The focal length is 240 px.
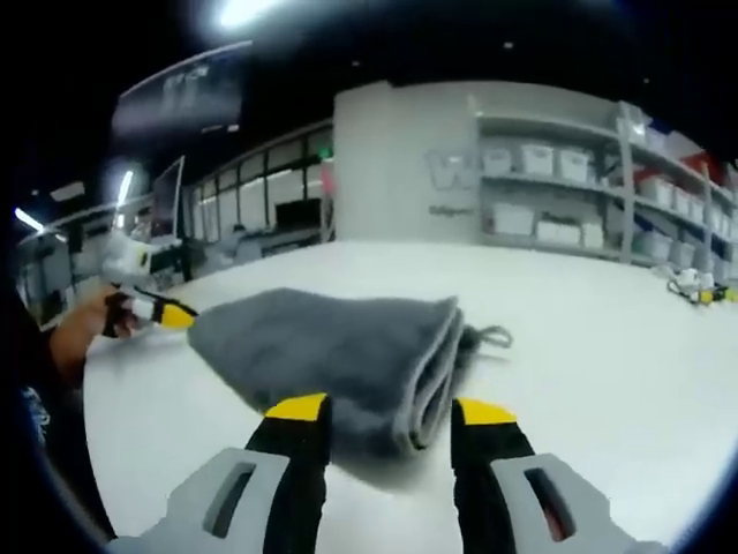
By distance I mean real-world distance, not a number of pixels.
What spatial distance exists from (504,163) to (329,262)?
6.547 ft

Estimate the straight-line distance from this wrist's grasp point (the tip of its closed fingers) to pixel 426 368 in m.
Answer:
0.051

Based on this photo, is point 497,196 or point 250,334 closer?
point 250,334

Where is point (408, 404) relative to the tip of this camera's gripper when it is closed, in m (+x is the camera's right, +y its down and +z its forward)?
(0.003, 0.012, 0.004)

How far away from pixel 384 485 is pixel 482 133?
2.895 m

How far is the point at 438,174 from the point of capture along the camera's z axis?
2.559 metres

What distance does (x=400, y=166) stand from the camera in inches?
104.70

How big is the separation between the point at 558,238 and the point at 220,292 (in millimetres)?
2568

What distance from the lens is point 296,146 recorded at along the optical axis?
3520 millimetres

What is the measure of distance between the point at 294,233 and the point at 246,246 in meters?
0.584

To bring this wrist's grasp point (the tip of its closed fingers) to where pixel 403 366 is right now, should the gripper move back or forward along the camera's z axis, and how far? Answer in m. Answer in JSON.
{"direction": "forward", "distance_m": 0.043}

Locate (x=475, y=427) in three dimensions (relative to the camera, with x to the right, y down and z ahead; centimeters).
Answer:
(3.5, 5.3, 7.8)

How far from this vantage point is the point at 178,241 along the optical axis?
497mm

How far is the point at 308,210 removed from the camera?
11.347 ft

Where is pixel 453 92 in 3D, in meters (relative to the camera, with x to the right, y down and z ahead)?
(0.837, -2.354, 2.166)

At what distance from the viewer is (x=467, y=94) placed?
2116mm

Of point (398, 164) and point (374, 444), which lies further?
point (398, 164)

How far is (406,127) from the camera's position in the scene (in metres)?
2.487

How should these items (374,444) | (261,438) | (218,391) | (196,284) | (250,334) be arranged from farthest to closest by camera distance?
1. (196,284)
2. (250,334)
3. (218,391)
4. (374,444)
5. (261,438)

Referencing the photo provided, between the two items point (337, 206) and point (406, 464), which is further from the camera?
point (337, 206)

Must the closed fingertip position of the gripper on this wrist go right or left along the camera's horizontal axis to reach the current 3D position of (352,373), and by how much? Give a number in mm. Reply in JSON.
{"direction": "left", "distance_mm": 35}

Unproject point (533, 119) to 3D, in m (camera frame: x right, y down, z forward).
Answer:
(1.300, -1.473, 1.457)

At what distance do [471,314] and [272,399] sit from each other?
286 millimetres

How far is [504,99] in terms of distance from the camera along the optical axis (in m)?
1.976

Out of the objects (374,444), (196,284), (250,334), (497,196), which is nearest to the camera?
(374,444)

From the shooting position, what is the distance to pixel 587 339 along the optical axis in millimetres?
237

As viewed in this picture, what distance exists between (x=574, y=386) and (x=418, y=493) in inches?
6.94
